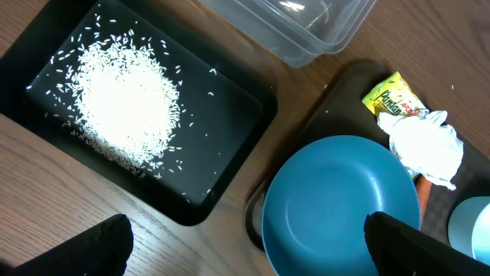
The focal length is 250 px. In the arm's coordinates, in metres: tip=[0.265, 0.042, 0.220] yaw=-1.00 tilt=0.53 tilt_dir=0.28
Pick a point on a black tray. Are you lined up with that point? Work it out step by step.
Black tray: pixel (232, 115)
Spot straight below the gripper: (215, 173)
Gap right in the picture ≈ 0.020 m
Gap up in the picture ≈ 0.075 m
Picture right, in the arm's axes = (cos(yaw), sin(yaw)) = (cos(-1.00), sin(-1.00)) = (0.540, -0.841)
Picture up, in the arm's axes = (-sin(yaw), cos(yaw)) = (0.841, 0.540)
Move = gap right × picture right + gap up × picture up = 0.020 × (0.540, -0.841) + 0.075 × (0.841, 0.540) = (0.074, 0.024) m
Target = tip + move = (0.265, 0.042) + (0.074, 0.024) = (0.339, 0.066) m
Distance to move = √(0.074² + 0.024²) = 0.078 m
Lined up (within 0.02 m)? 0.078 ≥ 0.02, so no
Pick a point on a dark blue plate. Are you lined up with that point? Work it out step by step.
Dark blue plate: pixel (342, 180)
Spot straight below the gripper: (215, 173)
Gap right in the picture ≈ 0.172 m
Gap up in the picture ≈ -0.010 m
Picture right, in the arm's axes = (cos(yaw), sin(yaw)) = (cos(-1.00), sin(-1.00)) = (0.540, -0.841)
Picture up, in the arm's axes = (-sin(yaw), cos(yaw)) = (0.841, 0.540)
Move = gap right × picture right + gap up × picture up = 0.172 × (0.540, -0.841) + (-0.010) × (0.841, 0.540) = (0.084, -0.150) m
Target = tip + move = (0.265, 0.042) + (0.084, -0.150) = (0.349, -0.108) m
Distance to move = √(0.084² + (-0.150)²) = 0.172 m
Lined up (within 0.02 m)? 0.172 ≥ 0.02, so no
